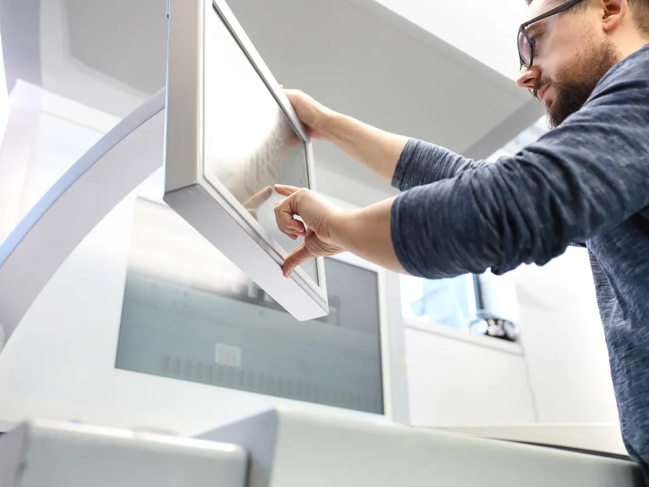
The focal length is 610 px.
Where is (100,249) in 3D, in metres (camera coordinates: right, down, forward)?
(-0.45, 0.01, 1.21)

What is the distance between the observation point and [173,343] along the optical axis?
121 cm

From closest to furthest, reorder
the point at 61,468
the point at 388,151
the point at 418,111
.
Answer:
the point at 61,468
the point at 388,151
the point at 418,111

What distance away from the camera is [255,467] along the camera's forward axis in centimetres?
39

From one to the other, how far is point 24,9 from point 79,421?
2.44 ft

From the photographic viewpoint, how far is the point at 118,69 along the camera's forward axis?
1.26 meters

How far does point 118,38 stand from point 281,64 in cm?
32

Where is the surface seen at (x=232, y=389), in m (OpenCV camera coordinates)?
(-0.19, 0.30, 1.25)

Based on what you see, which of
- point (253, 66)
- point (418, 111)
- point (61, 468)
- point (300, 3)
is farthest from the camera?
point (418, 111)

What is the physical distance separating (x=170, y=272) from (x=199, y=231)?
2.41ft

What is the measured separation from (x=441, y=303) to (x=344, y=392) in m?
0.75

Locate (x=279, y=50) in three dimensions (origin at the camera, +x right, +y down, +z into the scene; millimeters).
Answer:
(-90, -385, 1213)

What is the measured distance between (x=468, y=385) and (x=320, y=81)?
0.95 meters

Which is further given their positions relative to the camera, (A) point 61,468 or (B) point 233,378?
(B) point 233,378

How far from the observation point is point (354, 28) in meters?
1.17

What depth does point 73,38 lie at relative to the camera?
3.84 ft

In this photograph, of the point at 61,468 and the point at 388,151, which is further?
the point at 388,151

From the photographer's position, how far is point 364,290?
1.60 meters

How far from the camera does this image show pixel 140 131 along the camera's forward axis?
80 cm

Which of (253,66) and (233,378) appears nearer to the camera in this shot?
(253,66)

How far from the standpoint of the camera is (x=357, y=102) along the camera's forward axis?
1.36 meters

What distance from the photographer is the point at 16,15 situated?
1.10 m

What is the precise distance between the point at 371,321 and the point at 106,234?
71 centimetres
